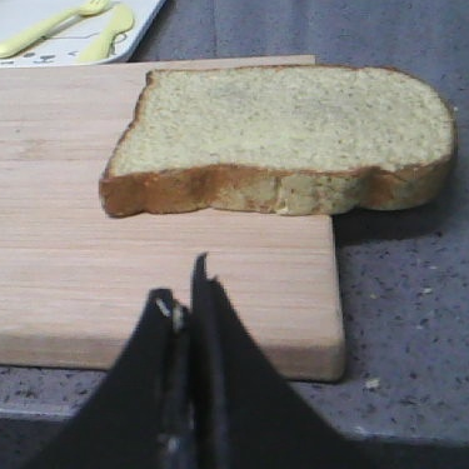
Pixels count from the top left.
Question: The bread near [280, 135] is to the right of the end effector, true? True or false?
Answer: true

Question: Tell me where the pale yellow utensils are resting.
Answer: They are resting on a white tray with a printed design.

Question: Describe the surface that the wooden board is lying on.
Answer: A grey speckled countertop

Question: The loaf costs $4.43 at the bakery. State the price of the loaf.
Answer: $4.43

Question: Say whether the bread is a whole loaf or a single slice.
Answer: The bread is a single slice.

